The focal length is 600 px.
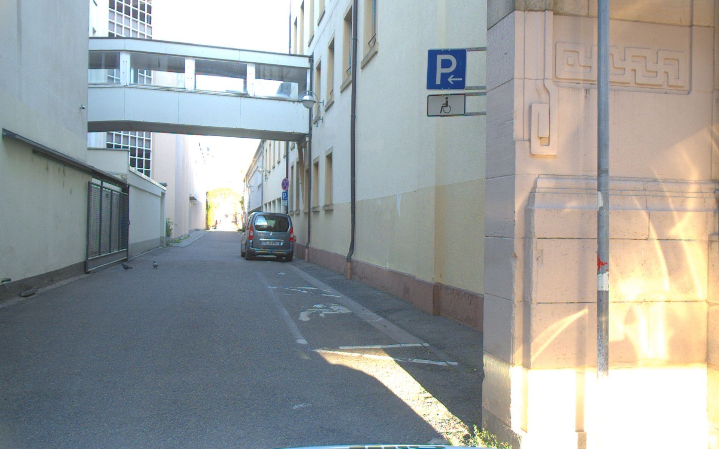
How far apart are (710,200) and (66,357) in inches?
212

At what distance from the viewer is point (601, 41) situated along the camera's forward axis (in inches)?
140

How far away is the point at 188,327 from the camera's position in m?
7.21

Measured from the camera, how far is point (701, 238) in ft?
11.8

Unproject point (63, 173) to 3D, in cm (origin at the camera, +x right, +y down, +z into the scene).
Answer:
(-578, -86, 1156)

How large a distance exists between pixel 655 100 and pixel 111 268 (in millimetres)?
15415

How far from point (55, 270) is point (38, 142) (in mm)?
2343

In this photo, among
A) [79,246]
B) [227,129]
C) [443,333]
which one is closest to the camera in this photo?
[443,333]

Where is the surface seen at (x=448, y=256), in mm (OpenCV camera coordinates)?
(1140, 465, 8254)

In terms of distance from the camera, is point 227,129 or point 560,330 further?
point 227,129

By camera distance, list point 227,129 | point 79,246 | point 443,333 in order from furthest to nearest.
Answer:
point 227,129 → point 79,246 → point 443,333

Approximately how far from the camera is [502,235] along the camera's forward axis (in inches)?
146

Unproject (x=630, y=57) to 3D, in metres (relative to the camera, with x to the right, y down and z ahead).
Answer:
(1.58, -0.93, 3.60)

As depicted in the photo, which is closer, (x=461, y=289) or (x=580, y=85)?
(x=580, y=85)

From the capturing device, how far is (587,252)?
134 inches

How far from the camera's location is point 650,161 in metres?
3.61

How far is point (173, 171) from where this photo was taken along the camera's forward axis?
37.5 m

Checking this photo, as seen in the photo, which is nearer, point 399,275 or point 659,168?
point 659,168

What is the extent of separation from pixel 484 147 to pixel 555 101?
146 inches

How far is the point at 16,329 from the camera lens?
6844 millimetres

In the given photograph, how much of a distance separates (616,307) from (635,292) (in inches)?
5.8

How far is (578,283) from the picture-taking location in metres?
3.40

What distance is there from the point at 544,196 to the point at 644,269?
73 centimetres
